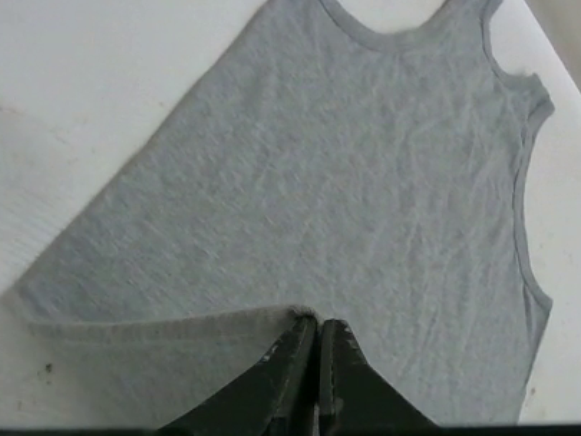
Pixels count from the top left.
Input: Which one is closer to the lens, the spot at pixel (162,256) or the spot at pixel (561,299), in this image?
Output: The spot at pixel (162,256)
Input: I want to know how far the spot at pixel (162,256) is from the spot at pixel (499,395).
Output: Around 0.362 meters
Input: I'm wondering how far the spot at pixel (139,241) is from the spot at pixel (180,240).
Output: Around 0.024 meters
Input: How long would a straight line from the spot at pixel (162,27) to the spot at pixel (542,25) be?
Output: Around 0.543 meters
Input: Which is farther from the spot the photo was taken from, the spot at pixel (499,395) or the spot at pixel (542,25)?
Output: The spot at pixel (542,25)
